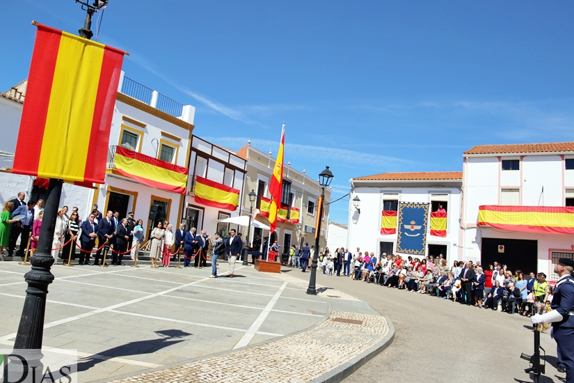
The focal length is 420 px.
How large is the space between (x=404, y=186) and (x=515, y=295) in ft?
50.0

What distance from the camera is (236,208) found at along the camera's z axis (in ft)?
93.0

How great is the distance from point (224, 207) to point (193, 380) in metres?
22.8

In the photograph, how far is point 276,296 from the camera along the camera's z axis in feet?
39.6

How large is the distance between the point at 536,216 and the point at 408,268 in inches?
345

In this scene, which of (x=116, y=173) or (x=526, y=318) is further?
(x=116, y=173)

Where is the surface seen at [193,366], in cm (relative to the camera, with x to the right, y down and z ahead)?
(-108, 201, 481)

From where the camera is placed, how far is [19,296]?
24.4 ft

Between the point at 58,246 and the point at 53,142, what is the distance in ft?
31.4

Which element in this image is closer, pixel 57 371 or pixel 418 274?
pixel 57 371

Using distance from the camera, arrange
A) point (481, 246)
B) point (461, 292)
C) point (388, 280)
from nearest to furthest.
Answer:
1. point (461, 292)
2. point (388, 280)
3. point (481, 246)

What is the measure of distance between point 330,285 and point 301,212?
2050 cm

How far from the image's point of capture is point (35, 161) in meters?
4.24

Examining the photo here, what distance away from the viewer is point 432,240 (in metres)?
28.3

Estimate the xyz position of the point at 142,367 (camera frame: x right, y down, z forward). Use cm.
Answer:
(-160, 196, 468)

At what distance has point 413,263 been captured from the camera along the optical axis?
21996 mm

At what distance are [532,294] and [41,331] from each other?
16147 mm

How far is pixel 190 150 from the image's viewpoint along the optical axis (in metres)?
25.1

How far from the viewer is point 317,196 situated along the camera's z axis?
137 feet

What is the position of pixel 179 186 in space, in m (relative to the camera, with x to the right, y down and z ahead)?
(-6.01, -0.29, 23.24)

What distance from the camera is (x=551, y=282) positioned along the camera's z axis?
896 inches

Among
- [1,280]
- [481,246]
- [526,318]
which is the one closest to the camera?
[1,280]

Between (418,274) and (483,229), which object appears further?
(483,229)
